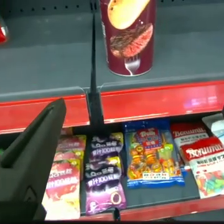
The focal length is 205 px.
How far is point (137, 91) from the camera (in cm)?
24.9
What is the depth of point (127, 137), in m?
0.65
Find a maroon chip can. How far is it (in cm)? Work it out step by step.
Pixel: (129, 37)
Edges: (104, 38), (153, 38)
Apparent span = 153 - 104 = 49 px
Physical span ≈ 5.9 cm
Depth = focal length * physical span / apparent span = 205 * 5.9 / 49 = 24.7 cm
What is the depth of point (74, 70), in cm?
28.2
